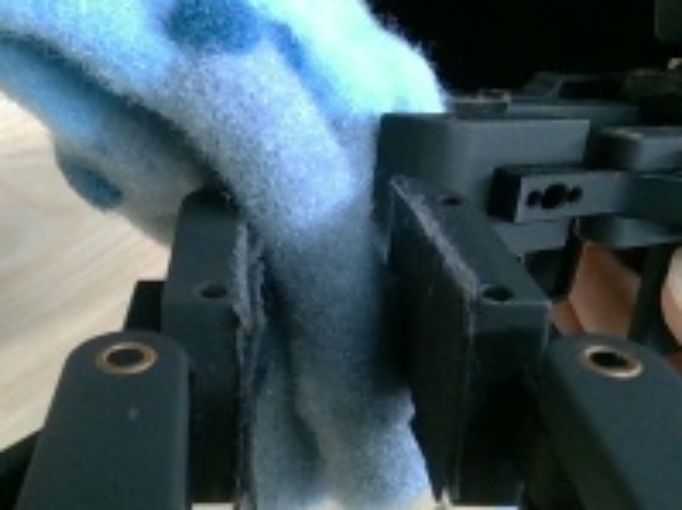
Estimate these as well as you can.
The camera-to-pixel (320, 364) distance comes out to 93 millimetres.
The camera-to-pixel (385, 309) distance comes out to 96 millimetres.
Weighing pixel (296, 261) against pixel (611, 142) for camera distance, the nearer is pixel (296, 261).
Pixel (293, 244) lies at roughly 92 millimetres from the camera.
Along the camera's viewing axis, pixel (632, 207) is 132 millimetres out.
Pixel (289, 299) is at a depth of 93 millimetres.
